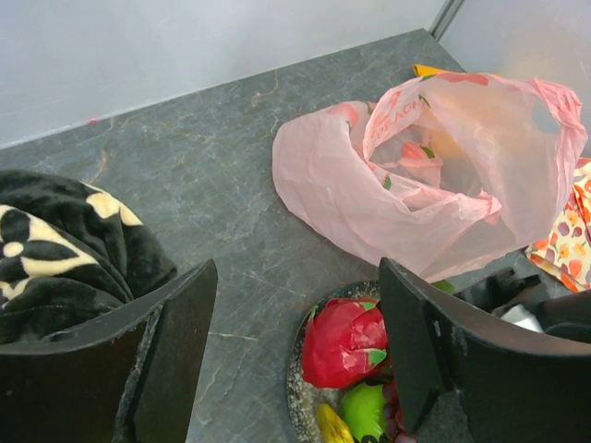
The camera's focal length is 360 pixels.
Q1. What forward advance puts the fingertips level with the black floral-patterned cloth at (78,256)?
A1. 5.6 inches.

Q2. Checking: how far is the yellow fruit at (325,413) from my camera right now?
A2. 15.2 inches.

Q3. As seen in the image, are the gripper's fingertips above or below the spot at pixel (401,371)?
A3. Above.

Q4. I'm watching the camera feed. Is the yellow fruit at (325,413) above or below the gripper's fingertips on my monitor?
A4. Below.

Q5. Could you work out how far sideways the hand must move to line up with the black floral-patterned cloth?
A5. Left: 9.4 inches.

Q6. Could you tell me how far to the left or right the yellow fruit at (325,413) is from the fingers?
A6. Right: 1.1 inches.

